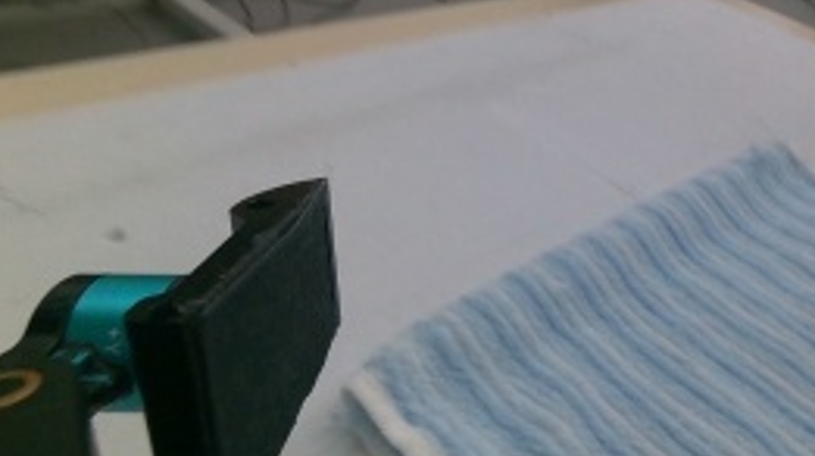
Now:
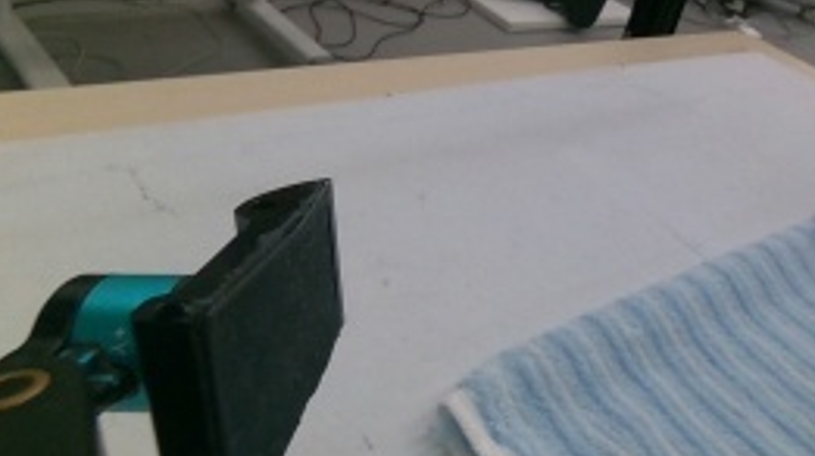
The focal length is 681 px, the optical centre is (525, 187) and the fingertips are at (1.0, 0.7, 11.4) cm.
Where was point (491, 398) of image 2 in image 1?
[402, 375]
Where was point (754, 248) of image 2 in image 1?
[689, 185]
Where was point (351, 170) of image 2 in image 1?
[249, 145]
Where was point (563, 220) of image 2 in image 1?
[484, 176]
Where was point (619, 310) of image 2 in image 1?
[545, 265]
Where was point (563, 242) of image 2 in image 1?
[484, 199]
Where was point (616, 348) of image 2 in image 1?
[542, 305]
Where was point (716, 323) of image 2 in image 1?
[652, 267]
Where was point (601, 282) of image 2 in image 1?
[525, 237]
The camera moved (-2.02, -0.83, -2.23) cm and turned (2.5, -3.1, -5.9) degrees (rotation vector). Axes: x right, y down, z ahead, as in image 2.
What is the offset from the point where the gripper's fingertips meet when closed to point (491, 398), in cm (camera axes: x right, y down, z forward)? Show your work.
In image 1: (402, 375)
Lens distortion: small
Corrected for the turn = (402, 375) rotated by (-2.5, 3.1, 5.9) degrees = (418, 394)
Parallax in x = 418 − 491 = -73 px
Pixels from centre = 418 − 525 = -107 px
Depth = (focal length × move right − pixels from centre × move ahead) ÷ parallax = (681 × (-2.02) − (-107) × (-2.23)) ÷ (-73) = (-1375.62 − 238.61) ÷ (-73) = -1614.23 ÷ (-73) = 22.1 cm
Right of the camera = (x − centre x) × depth ÷ focal length = (491 − 525) × 22.1 ÷ 681 = -1.1 cm
Down from the camera = (y − centre y) × depth ÷ focal length = (398 − 187) × 22.1 ÷ 681 = 6.8 cm
From the fingertips = (right, down, depth) − fingertips = (-1.1, 6.8, 22.1) − (1.0, 0.7, 11.4) = (-2.1, 6.1, 10.7) cm
Is that point where the fingertips would close? no
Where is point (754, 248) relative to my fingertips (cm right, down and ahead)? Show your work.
In image 1: (689, 185)
Lens distortion: small
Corrected for the turn = (689, 185) rotated by (-2.5, 3.1, 5.9) degrees = (727, 234)
Parallax in x = 727 − 754 = -27 px
Pixels from centre = 727 − 525 = 202 px
Depth = (focal length × move right − pixels from centre × move ahead) ÷ parallax = (681 × (-2.02) − 202 × (-2.23)) ÷ (-27) = (-1375.62 − (-450.46)) ÷ (-27) = -925.16 ÷ (-27) = 34.3 cm
Right of the camera = (x − centre x) × depth ÷ focal length = (754 − 525) × 34.3 ÷ 681 = 11.5 cm
Down from the camera = (y − centre y) × depth ÷ focal length = (248 − 187) × 34.3 ÷ 681 = 3.1 cm
From the fingertips = (right, down, depth) − fingertips = (11.5, 3.1, 34.3) − (1.0, 0.7, 11.4) = (10.5, 2.4, 22.9) cm
Is that point where the fingertips would close? no
